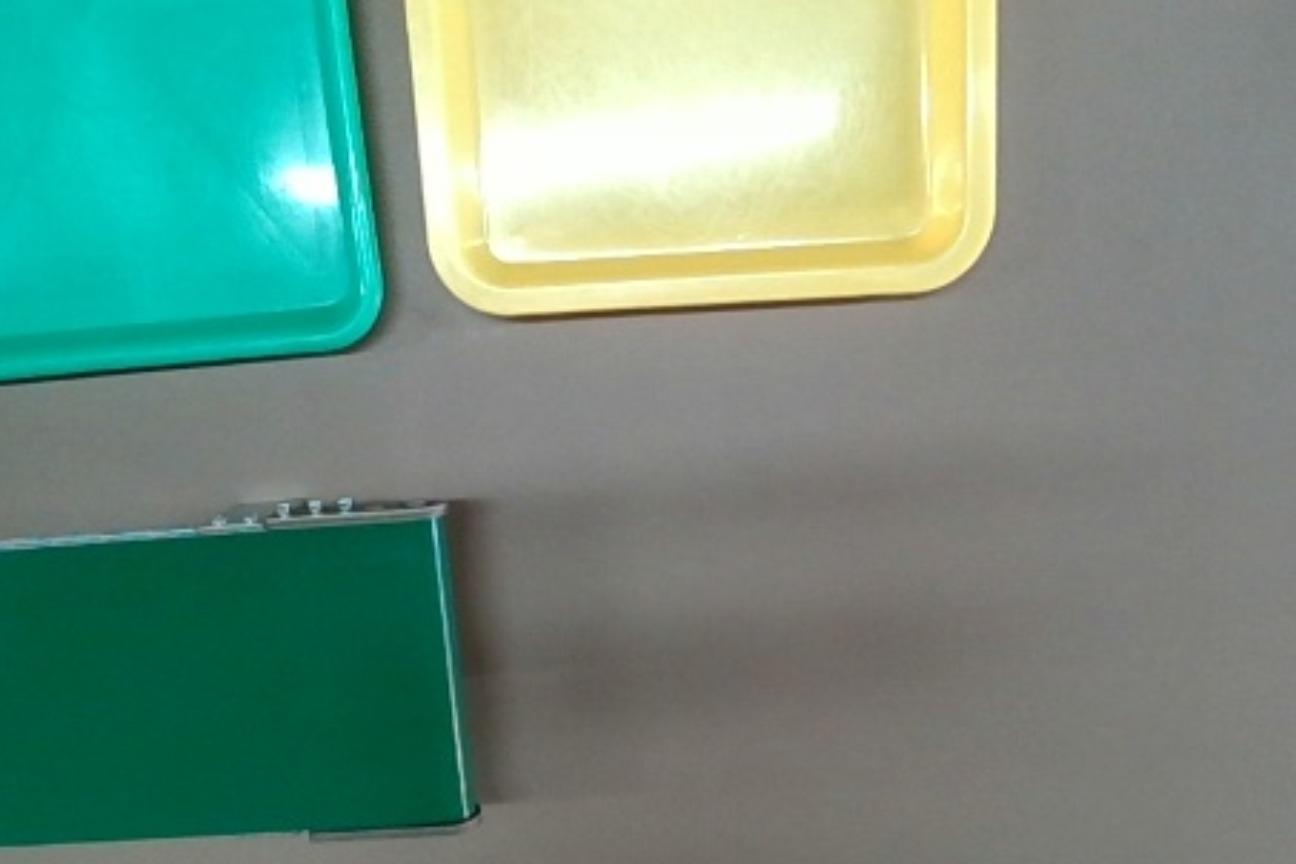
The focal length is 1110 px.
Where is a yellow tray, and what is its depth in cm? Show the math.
Pixel: (702, 47)
Edges: (416, 72), (994, 72)
Size in pixels = 994 − 416 = 578 px
True size ≈ 26.6 cm
Distance = focal length × true size ÷ size in pixels = 1110 × 26.6 ÷ 578 = 51.1 cm
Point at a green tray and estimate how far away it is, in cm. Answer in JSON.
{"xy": [81, 32], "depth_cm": 53.0}
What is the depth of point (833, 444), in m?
0.562
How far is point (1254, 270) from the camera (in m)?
0.540
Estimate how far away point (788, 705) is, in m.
0.590
